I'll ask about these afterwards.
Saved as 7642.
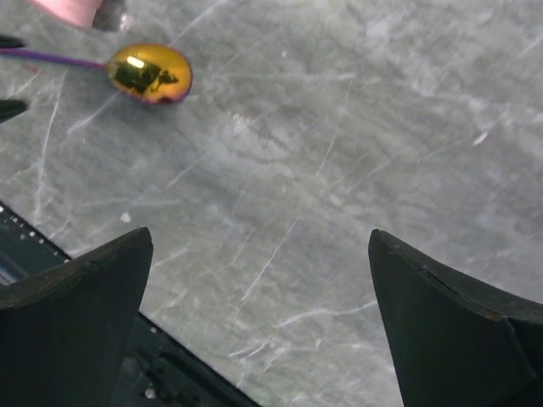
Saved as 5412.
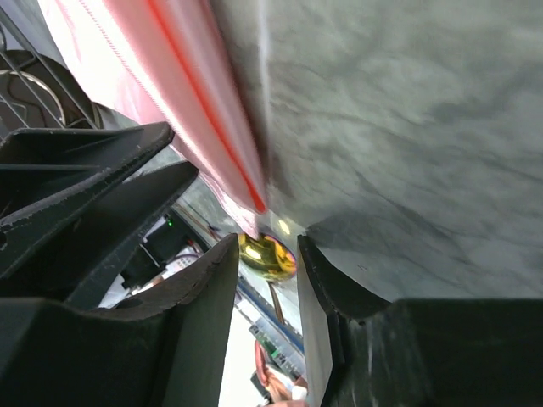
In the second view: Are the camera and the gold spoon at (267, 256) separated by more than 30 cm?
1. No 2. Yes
1

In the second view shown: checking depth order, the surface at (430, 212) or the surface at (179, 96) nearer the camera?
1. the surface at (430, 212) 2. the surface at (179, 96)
1

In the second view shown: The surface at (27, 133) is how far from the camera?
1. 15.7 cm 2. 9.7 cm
1

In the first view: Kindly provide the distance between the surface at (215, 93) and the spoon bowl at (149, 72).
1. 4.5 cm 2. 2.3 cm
1

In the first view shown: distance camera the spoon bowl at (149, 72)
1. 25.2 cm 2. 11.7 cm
1

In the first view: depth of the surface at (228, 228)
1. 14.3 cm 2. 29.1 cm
2

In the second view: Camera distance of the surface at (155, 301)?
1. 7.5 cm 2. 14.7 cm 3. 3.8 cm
1

